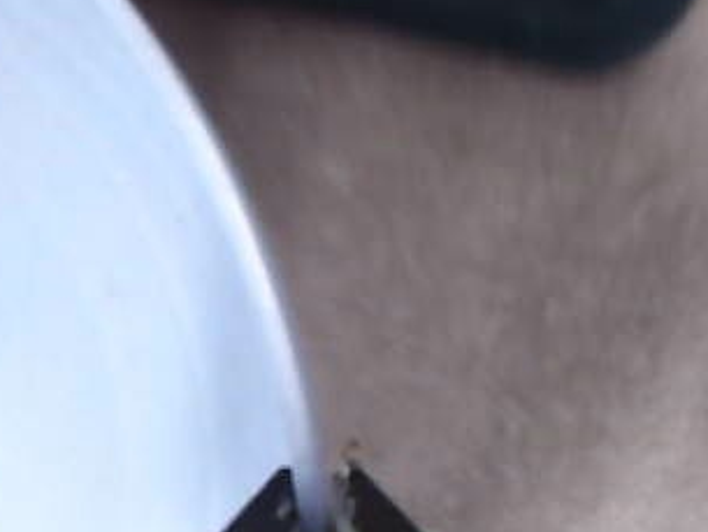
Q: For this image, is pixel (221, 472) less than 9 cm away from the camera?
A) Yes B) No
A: B
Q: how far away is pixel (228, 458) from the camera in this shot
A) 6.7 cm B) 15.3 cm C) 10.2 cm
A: B
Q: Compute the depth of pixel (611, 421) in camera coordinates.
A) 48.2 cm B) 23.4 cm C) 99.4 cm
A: B
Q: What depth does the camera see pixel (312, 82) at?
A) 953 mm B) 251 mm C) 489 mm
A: B
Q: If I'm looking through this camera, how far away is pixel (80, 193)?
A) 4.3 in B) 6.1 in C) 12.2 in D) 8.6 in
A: B
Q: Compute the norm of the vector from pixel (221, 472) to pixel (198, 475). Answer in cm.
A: 0.5 cm.
